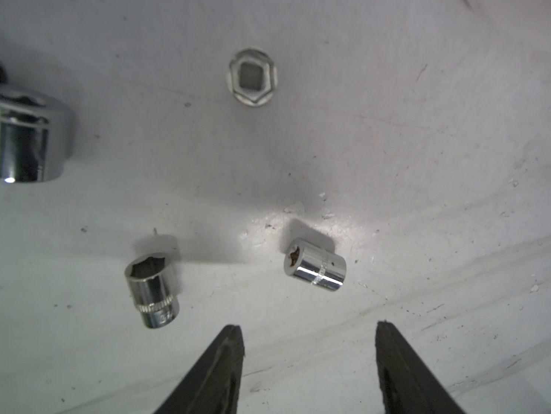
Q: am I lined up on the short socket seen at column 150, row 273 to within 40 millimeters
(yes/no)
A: No
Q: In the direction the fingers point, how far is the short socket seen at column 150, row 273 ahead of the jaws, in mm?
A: 10 millimeters from the fingertips.
